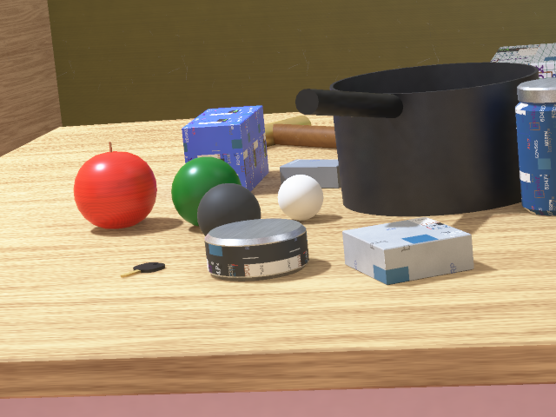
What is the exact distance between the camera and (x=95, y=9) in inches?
197.41

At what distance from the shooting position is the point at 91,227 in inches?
66.44

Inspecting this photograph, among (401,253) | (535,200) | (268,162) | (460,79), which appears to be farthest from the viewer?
(268,162)

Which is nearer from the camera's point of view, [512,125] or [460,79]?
[512,125]

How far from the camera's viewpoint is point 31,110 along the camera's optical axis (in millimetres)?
5013

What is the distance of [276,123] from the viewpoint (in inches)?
81.50

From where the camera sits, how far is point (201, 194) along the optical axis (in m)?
1.596

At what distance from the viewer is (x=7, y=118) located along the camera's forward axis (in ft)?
16.094

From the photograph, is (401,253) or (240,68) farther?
(240,68)

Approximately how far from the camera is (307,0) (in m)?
4.712

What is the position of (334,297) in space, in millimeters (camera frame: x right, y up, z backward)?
(43, -68, -1328)

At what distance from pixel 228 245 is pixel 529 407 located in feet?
6.809

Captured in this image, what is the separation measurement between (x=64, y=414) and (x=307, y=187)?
211.4cm

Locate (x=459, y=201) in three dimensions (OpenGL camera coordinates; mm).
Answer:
(166, 7, -1584)

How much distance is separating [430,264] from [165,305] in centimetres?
21.0

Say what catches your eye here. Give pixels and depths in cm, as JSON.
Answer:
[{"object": "ball", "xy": [301, 197], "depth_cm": 160.1}, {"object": "can", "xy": [256, 249], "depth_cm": 139.6}]

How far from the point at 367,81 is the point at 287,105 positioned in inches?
121.14

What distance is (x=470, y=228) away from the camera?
1.520 m
